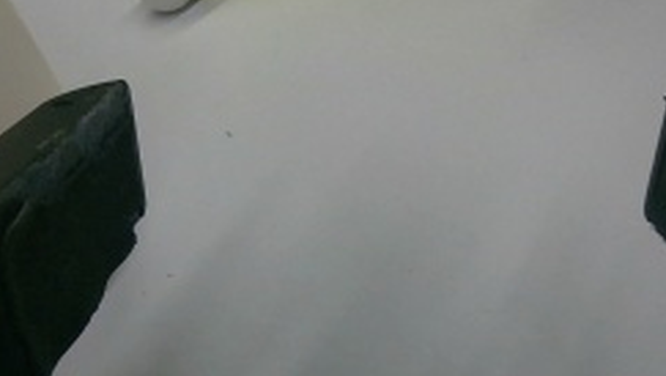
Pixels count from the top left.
- Not the pixel distance, the real one: how far is point (398, 289) from point (206, 135)? Tell me briefly.
- Straight-line distance, point (398, 289) to point (206, 135): 0.091 meters.
- How far would I have to move to get from point (598, 45) to point (163, 42) in a straight line? Use a full sentence.
- The segment joining point (598, 45) and point (163, 42) has a length of 0.173 meters.
- What distance is there between point (585, 15) and point (379, 152)? Use a full sentence.
- The distance separating point (585, 15) and point (379, 152) is roughly 0.098 meters.
- Find the depth of point (206, 135). Use a full sentence.
- In camera coordinates, point (206, 135) has a depth of 0.207 meters.
- Estimate the extra distance from the camera to point (163, 42) compared with point (585, 15). Use a full sentence.
- The difference in camera distance, point (163, 42) minus point (585, 15), is 0.037 meters.
